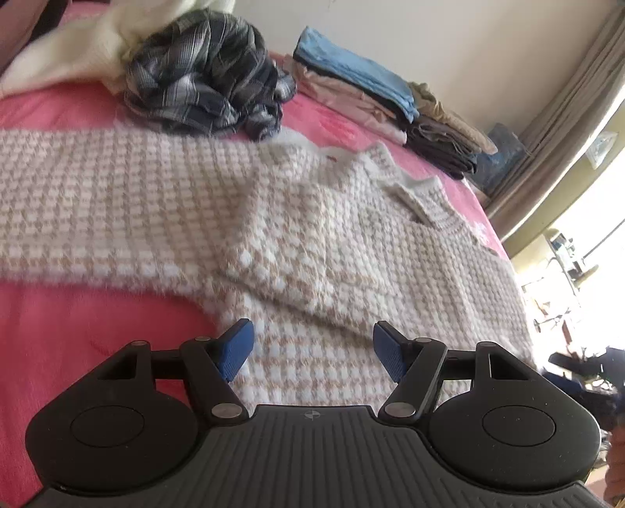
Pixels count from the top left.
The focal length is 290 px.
Estimate the distance between the camera and the spot at pixel column 253, row 201.
(a) 208 mm (b) 143 mm
(a) 208 mm
Between the spot at pixel column 193, row 389 and the spot at pixel column 117, row 171, what's the distance?
(a) 193 mm (b) 134 mm (c) 65 mm (d) 93 mm
(a) 193 mm
Please tell me the depth of the spot at pixel column 376, row 299 as seen from the camera.
(a) 655 mm (b) 1137 mm (c) 218 mm (d) 378 mm
(c) 218 mm
What's the camera depth reading for the spot at pixel column 117, row 171?
(a) 183 mm (b) 360 mm (c) 710 mm (d) 93 mm
(a) 183 mm
The spot at pixel column 376, row 7 and the spot at pixel column 192, row 213: which of them is farther from the lens?
(a) the spot at pixel column 192, row 213 (b) the spot at pixel column 376, row 7
(b) the spot at pixel column 376, row 7
From the camera, how far is the spot at pixel column 193, row 389?
(a) 135 mm (b) 68 mm (c) 34 mm (d) 17 mm
(b) 68 mm
In this picture, how far from the camera is the spot at pixel column 536, row 214?
(a) 1425 mm (b) 2788 mm
(a) 1425 mm
